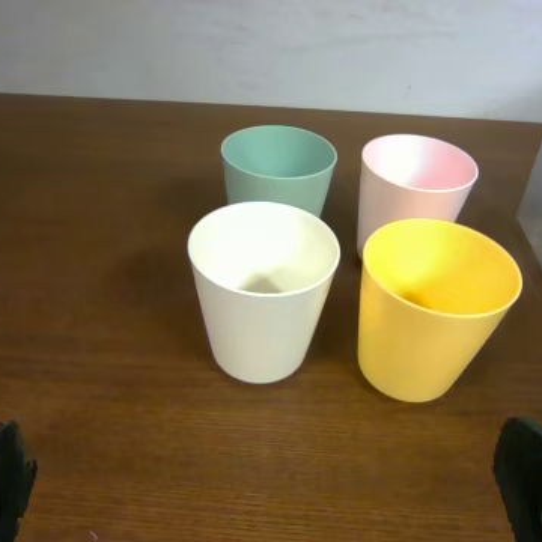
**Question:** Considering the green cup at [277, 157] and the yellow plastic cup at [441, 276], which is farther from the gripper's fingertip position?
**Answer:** The green cup.

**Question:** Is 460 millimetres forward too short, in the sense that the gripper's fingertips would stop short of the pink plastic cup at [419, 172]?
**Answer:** No.

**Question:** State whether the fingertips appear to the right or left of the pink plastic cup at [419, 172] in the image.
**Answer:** Left.

